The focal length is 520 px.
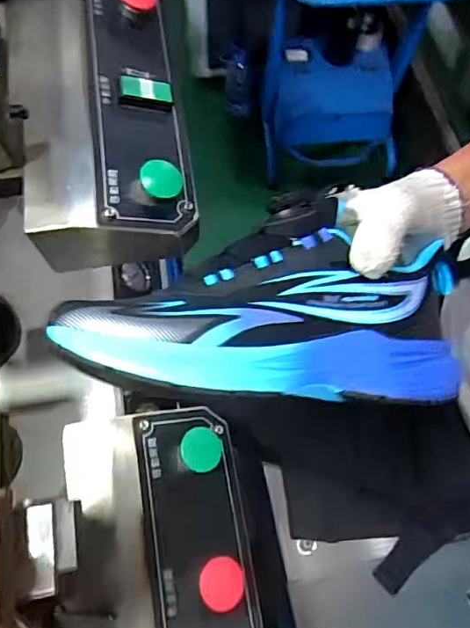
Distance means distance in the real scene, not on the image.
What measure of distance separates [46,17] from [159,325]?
458 mm

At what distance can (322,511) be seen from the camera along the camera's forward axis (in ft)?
2.04

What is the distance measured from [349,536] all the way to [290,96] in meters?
1.23

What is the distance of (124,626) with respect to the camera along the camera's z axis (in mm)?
438

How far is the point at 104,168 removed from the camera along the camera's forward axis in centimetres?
46.7

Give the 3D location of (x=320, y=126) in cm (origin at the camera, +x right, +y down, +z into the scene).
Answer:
(25.5, -56.1, 151.7)

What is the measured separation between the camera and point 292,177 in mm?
1537

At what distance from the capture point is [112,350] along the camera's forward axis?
0.27 m

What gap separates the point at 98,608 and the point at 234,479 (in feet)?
0.49

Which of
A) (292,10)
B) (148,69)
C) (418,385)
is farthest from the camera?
(292,10)

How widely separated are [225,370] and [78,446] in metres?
0.27

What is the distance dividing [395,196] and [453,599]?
0.55 meters

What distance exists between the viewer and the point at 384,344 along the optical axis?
0.32 meters

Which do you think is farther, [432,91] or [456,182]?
[432,91]

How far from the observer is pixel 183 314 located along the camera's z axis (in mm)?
283

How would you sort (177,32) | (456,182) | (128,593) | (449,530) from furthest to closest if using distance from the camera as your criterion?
(177,32)
(449,530)
(128,593)
(456,182)

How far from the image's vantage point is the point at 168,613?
45.3 cm

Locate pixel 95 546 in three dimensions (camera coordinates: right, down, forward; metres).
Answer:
(-0.117, 0.193, 0.453)

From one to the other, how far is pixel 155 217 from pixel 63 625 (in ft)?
1.11

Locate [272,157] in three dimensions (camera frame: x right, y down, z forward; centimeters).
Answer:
(11.4, -47.2, 153.4)

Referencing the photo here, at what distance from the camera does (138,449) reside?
1.611 feet

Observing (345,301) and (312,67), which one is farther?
(312,67)

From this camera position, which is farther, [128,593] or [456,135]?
[456,135]
